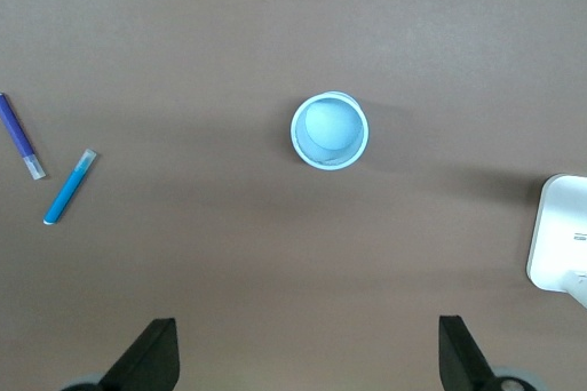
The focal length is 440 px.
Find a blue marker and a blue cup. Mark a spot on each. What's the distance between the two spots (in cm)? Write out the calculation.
Blue marker: at (68, 186), depth: about 63.4 cm
Blue cup: at (330, 129), depth: about 60.4 cm
Difference across the image: about 38.7 cm
Depth difference = 63.4 - 60.4 = 3.0 cm
Total distance = sqrt(difference across the image^2 + depth difference^2) = sqrt(38.7^2 + 3.0^2) = 38.8 cm
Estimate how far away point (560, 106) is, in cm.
59.0
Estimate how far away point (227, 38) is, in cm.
59.4
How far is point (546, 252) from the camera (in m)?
0.612
